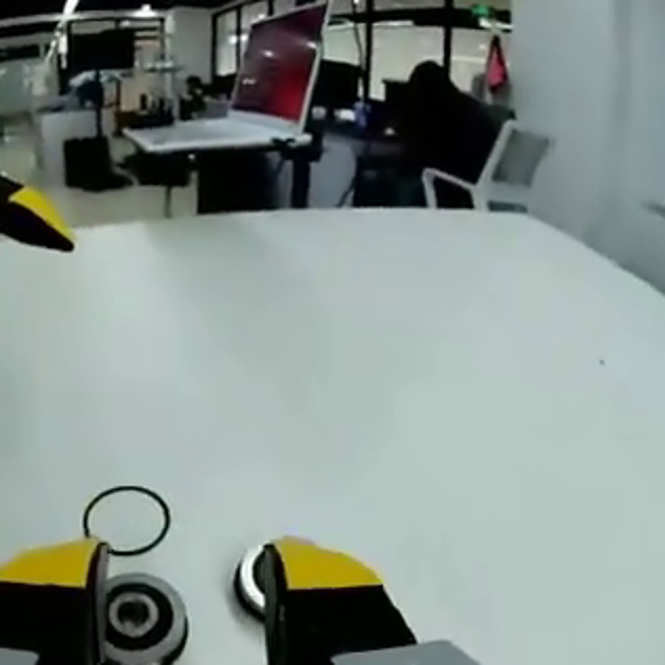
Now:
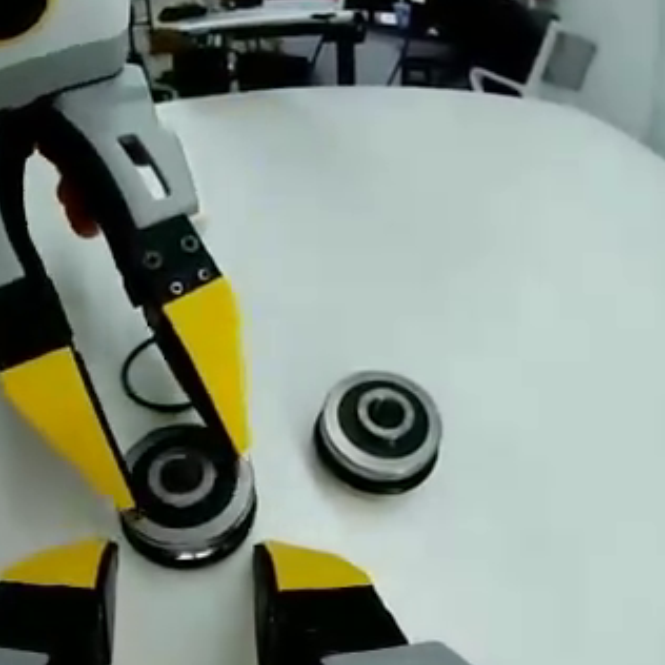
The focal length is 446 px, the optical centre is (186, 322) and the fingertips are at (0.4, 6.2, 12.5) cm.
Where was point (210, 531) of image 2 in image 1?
[155, 655]
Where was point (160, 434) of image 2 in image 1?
[116, 581]
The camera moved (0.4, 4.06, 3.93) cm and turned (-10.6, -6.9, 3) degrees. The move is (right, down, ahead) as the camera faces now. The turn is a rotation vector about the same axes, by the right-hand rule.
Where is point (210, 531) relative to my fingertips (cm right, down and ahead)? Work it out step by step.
Same point in image 1: (155, 655)
Lens distortion: too large to triangulate
Depth by eye: about 11.3 cm
Right of the camera: about 0.7 cm
Down from the camera: about 5.7 cm
From the fingertips = (right, down, depth) - fingertips = (0.7, 5.7, 11.3) - (0.4, 6.2, 12.5) = (0.3, -0.5, -1.2) cm
Between the fingers? yes
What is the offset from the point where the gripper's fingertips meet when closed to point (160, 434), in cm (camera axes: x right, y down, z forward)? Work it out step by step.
Same point in image 1: (116, 581)
Lens distortion: too large to triangulate
Depth by eye: about 13.8 cm
Right of the camera = (x - centre x) * depth / focal length = (160 - 186) * 13.8 / 446 = -0.8 cm
Down from the camera = (y - centre y) * depth / focal length = (434 - 322) * 13.8 / 446 = 3.5 cm
From the fingertips = (right, down, depth) - fingertips = (-0.8, 3.5, 13.8) - (0.4, 6.2, 12.5) = (-1.2, -2.7, 1.3) cm
Between the fingers? no
